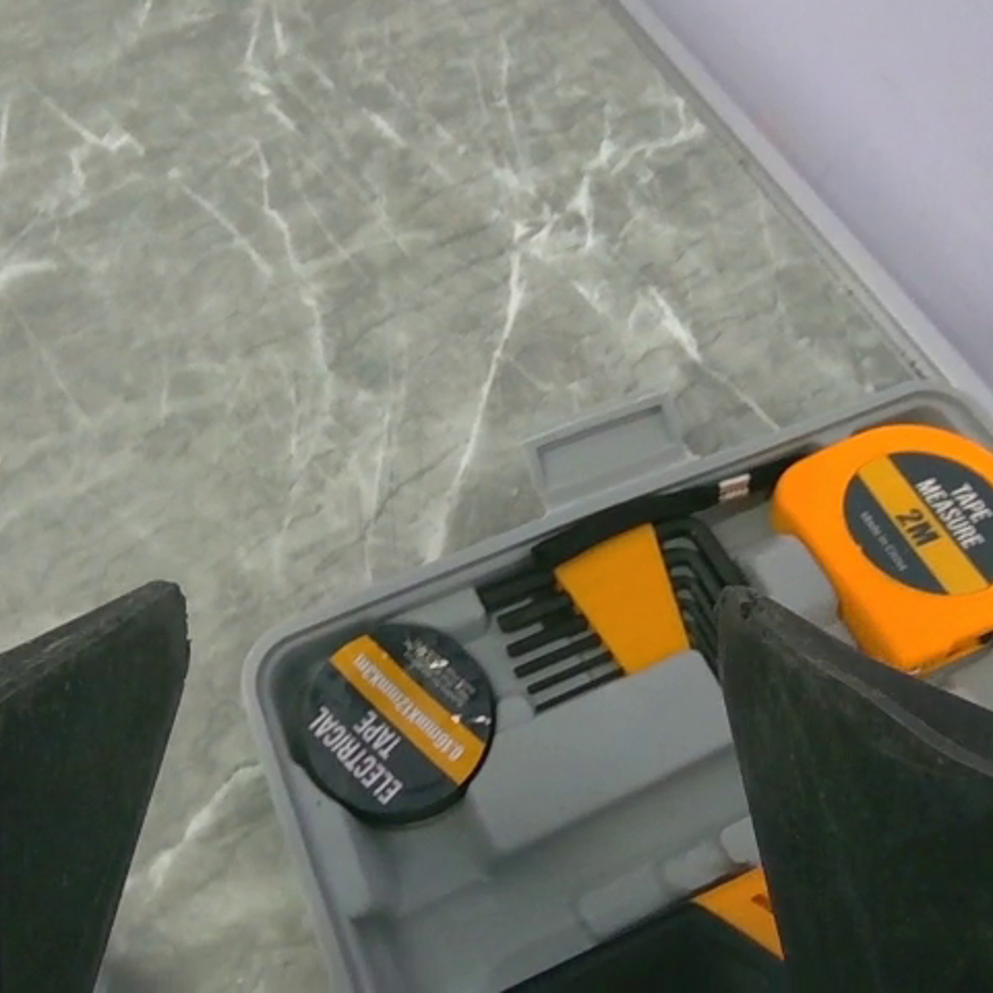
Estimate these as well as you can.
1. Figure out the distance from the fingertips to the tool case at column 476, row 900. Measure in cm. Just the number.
8.0
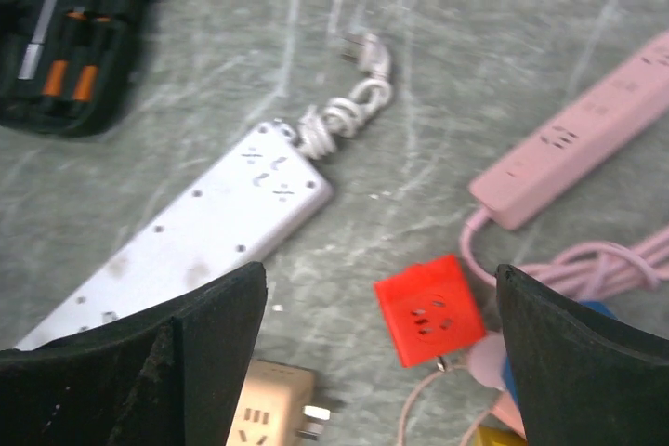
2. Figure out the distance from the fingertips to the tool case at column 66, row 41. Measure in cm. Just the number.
39.7
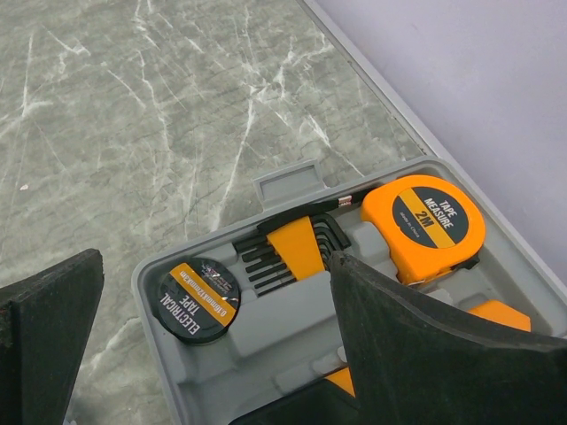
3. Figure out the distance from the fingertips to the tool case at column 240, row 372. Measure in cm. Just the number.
7.4
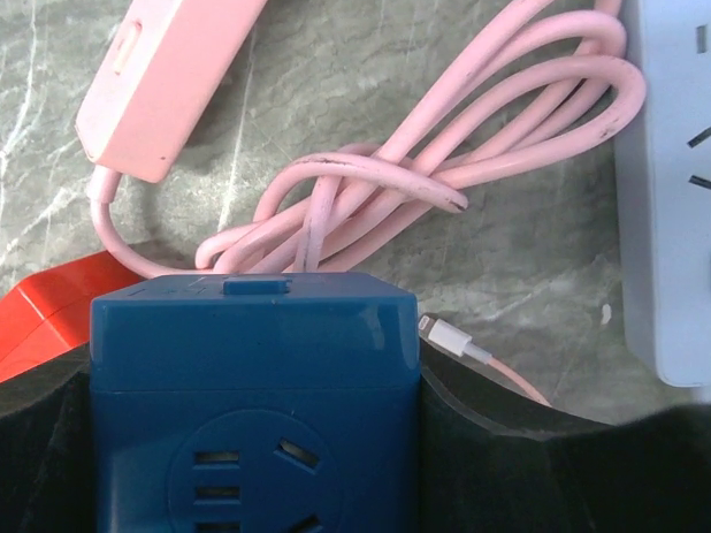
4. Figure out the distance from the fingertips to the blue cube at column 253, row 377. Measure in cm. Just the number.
6.2
